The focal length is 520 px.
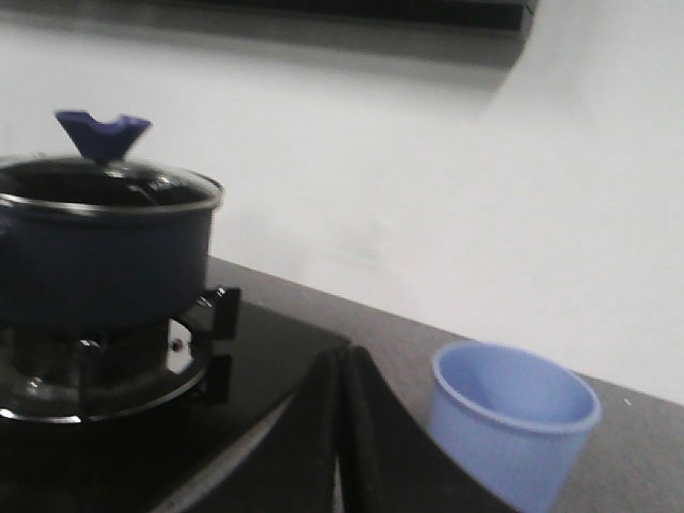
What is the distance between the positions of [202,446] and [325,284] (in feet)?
1.003

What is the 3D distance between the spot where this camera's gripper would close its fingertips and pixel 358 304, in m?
0.486

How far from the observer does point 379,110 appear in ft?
1.858

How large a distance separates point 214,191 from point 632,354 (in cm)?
40.5

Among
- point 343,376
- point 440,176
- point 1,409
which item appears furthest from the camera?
point 440,176

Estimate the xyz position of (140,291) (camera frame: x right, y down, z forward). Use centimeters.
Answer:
(-13.2, 2.9, 33.8)

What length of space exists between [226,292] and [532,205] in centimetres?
30.3

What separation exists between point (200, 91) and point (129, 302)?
0.396 metres

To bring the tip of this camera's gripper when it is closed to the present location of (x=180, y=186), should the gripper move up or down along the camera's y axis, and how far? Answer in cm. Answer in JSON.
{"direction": "up", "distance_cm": 7.7}

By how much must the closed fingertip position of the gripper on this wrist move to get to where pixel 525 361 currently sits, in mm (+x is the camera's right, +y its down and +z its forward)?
(101, 34, 181)

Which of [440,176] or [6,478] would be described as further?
[440,176]

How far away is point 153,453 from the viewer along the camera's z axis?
0.325m

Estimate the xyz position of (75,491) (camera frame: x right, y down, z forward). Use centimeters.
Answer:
(-14.8, 13.4, 28.8)

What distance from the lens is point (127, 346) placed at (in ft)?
1.221

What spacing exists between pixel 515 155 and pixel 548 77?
0.076 metres

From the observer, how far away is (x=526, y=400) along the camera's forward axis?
0.288 meters

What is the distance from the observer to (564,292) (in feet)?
1.674

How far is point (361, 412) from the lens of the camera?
0.086 metres

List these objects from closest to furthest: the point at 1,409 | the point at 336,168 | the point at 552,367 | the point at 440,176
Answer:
the point at 552,367 → the point at 1,409 → the point at 440,176 → the point at 336,168

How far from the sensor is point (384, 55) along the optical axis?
1.824ft

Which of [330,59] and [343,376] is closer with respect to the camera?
[343,376]

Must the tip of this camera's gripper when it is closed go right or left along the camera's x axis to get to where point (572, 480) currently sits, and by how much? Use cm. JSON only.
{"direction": "right", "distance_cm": 15.7}

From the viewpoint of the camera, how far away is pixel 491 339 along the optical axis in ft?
1.804

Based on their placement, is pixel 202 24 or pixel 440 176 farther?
pixel 202 24

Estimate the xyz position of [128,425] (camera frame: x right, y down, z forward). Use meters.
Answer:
(-0.142, 0.118, 0.346)

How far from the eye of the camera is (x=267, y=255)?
65.5 cm

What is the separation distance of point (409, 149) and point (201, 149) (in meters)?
0.276
